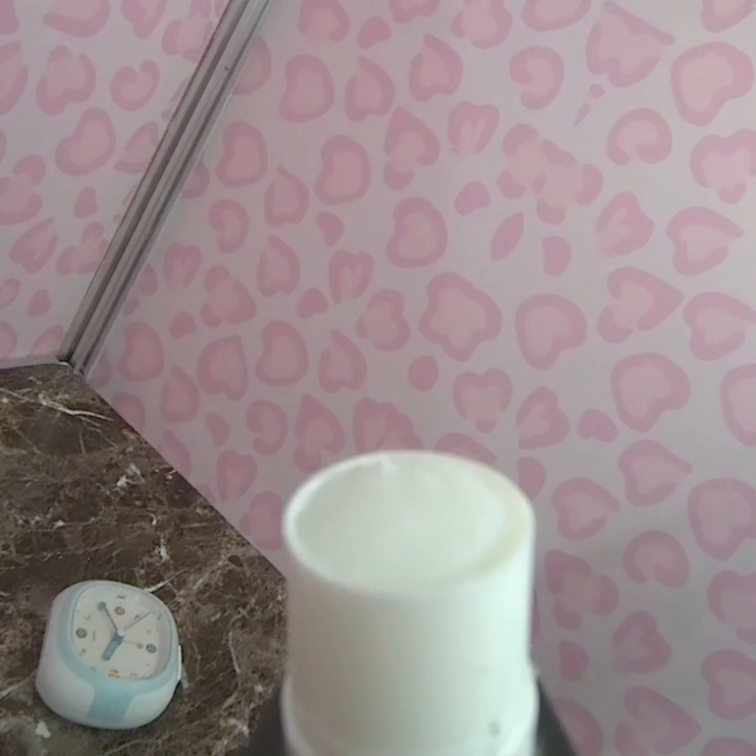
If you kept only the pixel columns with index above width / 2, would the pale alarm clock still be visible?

No

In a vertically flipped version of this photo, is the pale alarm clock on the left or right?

Left

